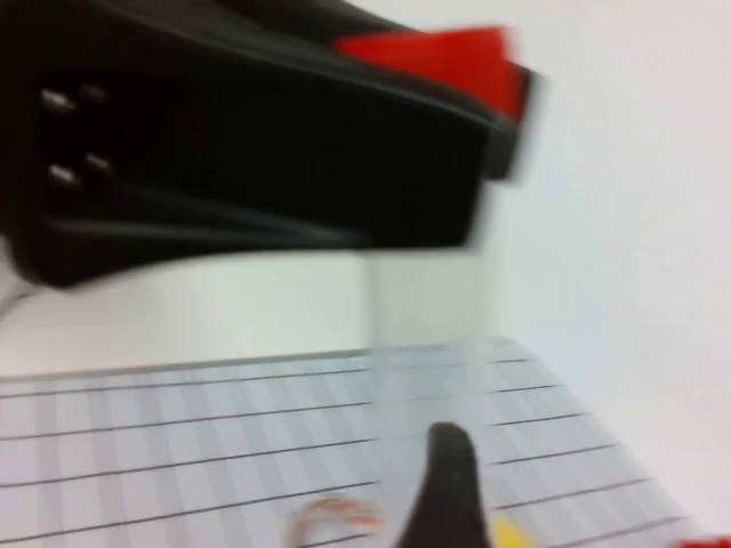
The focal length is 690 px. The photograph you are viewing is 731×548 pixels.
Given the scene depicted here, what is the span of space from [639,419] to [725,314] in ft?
0.443

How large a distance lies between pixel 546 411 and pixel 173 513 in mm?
375

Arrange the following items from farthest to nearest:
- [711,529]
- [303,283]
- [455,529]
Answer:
[303,283], [711,529], [455,529]

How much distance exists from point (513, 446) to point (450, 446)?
0.550 meters

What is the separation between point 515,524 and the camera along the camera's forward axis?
0.539m

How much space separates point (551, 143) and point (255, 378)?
0.390 m

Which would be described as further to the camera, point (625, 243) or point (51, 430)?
point (625, 243)

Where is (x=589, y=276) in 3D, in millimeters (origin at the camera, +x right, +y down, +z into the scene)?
(234, -5, 693)

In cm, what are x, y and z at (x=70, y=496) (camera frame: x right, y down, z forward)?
(-19.4, 14.6, 47.2)

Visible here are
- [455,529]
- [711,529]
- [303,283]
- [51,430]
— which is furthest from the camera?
[303,283]

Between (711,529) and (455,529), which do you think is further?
(711,529)

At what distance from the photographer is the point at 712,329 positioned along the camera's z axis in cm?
58.4

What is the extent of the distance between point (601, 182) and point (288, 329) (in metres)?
0.347

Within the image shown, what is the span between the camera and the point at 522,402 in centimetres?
68.9

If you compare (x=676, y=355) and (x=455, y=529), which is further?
(x=676, y=355)

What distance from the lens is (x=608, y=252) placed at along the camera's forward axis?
67.2 centimetres

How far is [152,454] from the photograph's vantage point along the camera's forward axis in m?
0.522

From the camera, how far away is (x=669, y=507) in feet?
1.975

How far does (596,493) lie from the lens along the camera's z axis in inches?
23.40

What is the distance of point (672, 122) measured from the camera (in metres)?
0.605

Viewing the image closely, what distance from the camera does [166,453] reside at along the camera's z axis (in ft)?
1.727

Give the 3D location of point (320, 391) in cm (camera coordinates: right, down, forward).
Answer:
(-3.3, 10.1, 63.6)

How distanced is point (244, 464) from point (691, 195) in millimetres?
433
